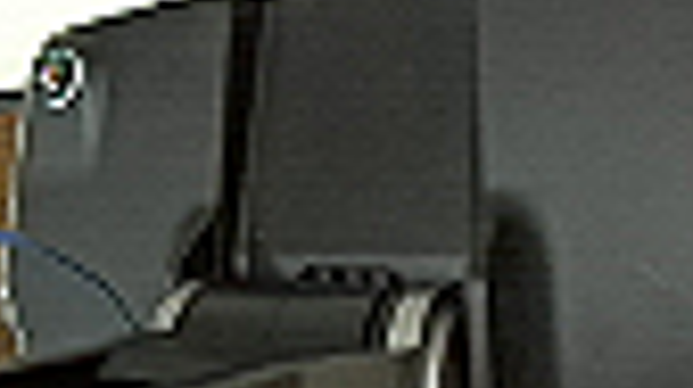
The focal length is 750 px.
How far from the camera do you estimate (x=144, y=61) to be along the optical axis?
61.7 centimetres

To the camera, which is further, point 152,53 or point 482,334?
point 152,53

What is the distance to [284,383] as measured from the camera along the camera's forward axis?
0.323 meters

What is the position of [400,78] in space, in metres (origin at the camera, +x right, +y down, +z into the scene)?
(0.038, -0.086, 0.559)

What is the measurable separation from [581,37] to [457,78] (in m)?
0.090

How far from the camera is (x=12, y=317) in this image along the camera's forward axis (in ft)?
2.015

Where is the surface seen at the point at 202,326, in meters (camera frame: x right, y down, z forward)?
(-0.086, 0.078, 0.440)

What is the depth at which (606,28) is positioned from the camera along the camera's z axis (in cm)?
47.0

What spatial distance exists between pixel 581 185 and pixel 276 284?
0.188 metres

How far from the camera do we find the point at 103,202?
0.610 metres

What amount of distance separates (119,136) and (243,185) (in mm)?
124

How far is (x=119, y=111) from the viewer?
619mm

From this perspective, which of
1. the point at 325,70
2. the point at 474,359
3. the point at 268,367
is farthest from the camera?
the point at 325,70

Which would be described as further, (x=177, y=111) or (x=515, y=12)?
(x=177, y=111)

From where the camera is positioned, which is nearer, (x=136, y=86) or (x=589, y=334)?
(x=589, y=334)

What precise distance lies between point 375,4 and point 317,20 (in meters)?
0.050

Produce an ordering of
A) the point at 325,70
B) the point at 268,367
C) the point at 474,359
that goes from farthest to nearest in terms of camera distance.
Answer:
the point at 325,70
the point at 474,359
the point at 268,367

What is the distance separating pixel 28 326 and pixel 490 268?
0.396 metres

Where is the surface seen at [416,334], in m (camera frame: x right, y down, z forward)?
(0.034, 0.072, 0.401)

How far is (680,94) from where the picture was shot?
45.4 cm

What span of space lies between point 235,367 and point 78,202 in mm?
344

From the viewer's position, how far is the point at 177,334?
436 millimetres

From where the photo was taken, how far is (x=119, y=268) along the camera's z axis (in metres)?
0.590
